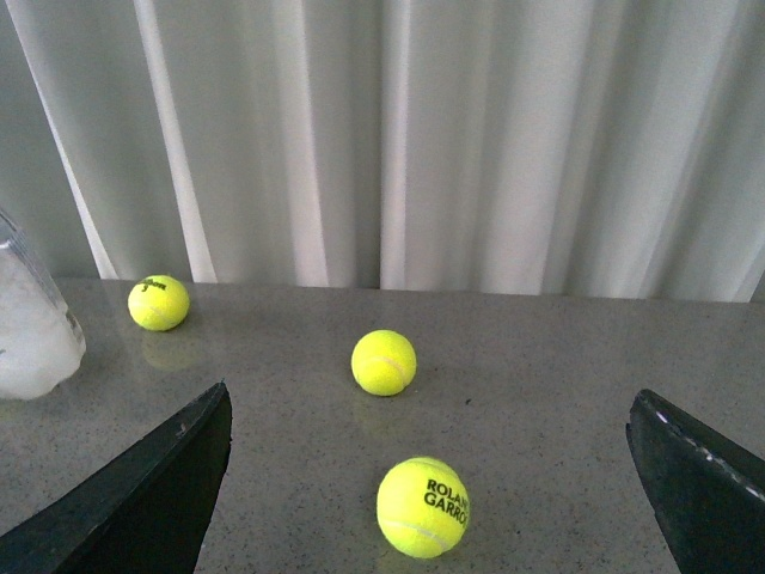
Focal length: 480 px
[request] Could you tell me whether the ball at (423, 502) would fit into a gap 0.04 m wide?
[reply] No.
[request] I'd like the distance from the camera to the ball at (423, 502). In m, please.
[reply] 0.331
